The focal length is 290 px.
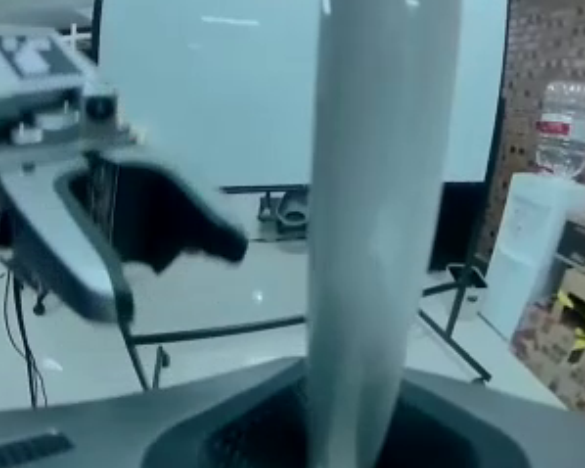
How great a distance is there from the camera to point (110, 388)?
107.3 cm

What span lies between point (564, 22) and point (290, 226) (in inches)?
96.22

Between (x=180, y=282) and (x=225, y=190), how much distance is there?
4.165ft

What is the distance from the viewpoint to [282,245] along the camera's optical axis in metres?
2.31

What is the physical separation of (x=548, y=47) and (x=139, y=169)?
206.6 centimetres

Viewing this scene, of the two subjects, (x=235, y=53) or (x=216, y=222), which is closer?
(x=216, y=222)

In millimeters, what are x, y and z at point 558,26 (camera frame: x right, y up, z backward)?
(1461, 1147, -988)

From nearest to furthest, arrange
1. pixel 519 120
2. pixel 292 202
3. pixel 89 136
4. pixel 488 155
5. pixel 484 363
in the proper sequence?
pixel 89 136, pixel 488 155, pixel 484 363, pixel 519 120, pixel 292 202

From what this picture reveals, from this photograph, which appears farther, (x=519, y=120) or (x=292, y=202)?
(x=292, y=202)

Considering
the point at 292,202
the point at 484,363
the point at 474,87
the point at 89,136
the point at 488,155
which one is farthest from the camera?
the point at 292,202

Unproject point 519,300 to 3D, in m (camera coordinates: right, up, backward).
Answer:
(1.086, -0.357, -1.175)

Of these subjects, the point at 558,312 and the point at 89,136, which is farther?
the point at 558,312

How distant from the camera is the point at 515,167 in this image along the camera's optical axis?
59.45 inches

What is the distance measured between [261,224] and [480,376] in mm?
2037

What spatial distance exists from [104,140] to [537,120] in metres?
2.01

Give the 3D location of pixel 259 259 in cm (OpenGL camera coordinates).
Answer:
(-23.6, -18.0, -210.7)

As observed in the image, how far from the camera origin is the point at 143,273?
6.103ft

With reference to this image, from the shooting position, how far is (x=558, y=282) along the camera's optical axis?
110.2 centimetres

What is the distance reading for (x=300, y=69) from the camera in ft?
2.08

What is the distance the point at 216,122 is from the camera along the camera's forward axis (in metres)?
0.64

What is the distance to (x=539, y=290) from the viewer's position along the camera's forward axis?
3.646 ft

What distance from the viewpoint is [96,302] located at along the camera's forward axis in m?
0.10

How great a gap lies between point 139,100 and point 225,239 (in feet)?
1.94
